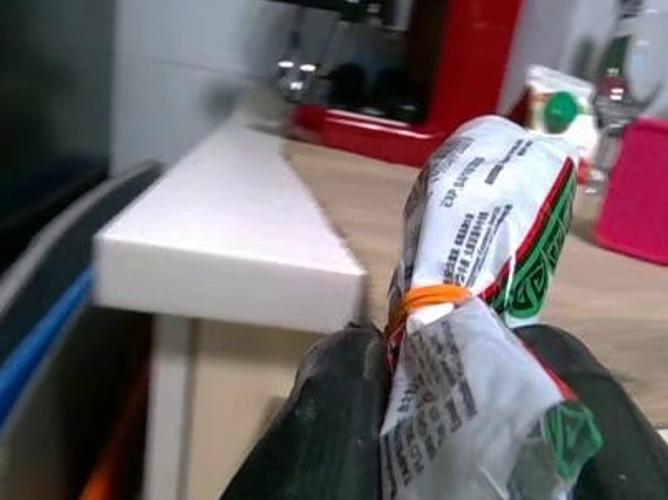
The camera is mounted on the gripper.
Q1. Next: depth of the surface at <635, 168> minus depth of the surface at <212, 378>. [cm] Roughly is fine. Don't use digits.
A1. nine centimetres

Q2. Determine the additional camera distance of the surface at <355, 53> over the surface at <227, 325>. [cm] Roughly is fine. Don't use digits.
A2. forty-nine centimetres

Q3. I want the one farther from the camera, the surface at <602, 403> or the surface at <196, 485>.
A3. the surface at <196, 485>

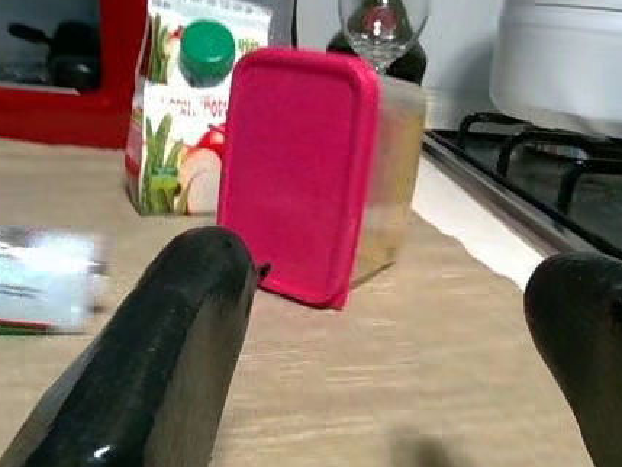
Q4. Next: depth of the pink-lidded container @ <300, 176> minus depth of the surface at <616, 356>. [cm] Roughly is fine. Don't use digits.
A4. fourteen centimetres

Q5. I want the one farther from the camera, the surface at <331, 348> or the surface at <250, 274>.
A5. the surface at <331, 348>

